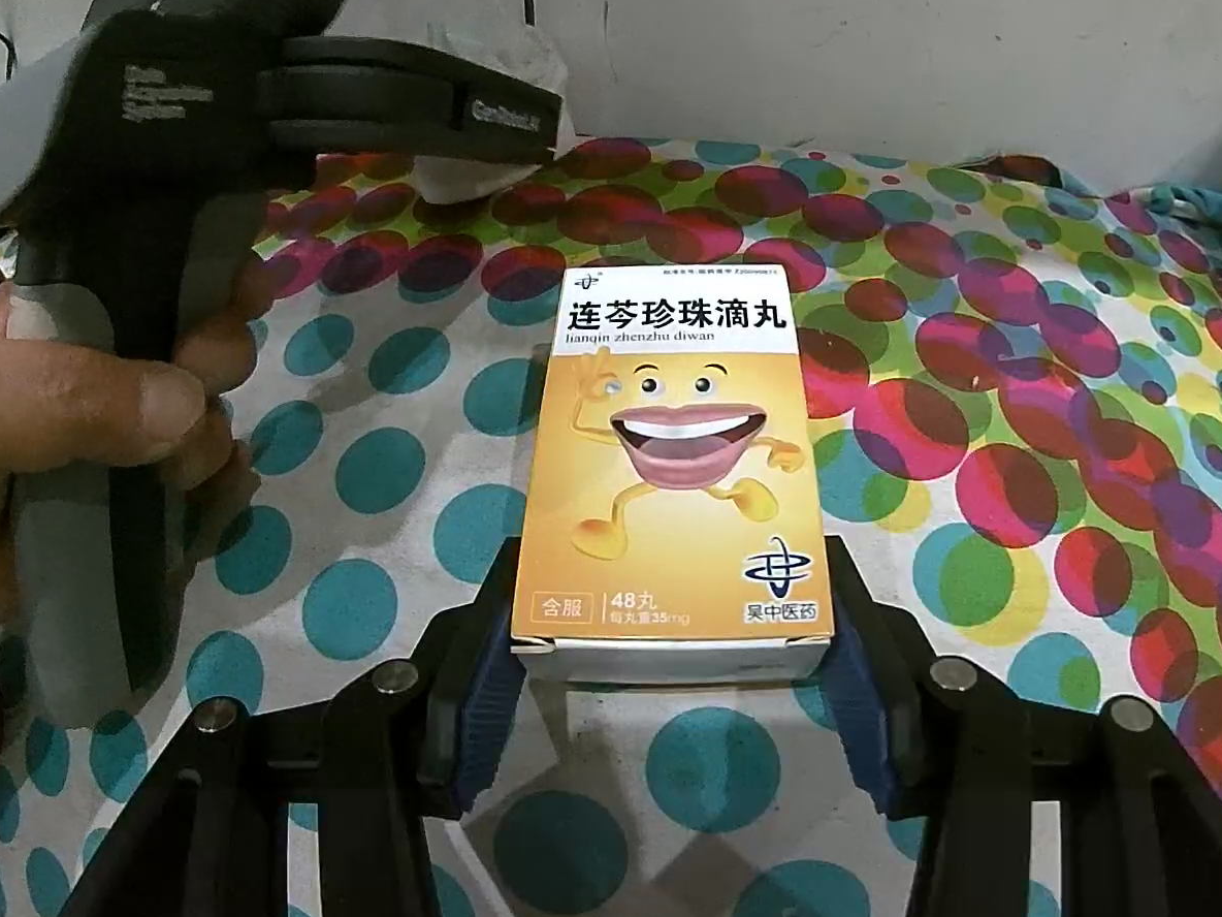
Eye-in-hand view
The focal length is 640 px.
Grasp planning: width of the yellow medicine box? Roughly is fine. Tell me briefly.
Around 5 cm, I'd say.
What is the direct line distance between the dotted bedsheet at (1078, 447) and the yellow medicine box at (671, 555)? Roughly is fine. Tell me briefly.
Estimated: 12 cm.
Depth reading at the dotted bedsheet? Roughly is fine. Answer in a sentence.
The dotted bedsheet sits about 14 cm away.
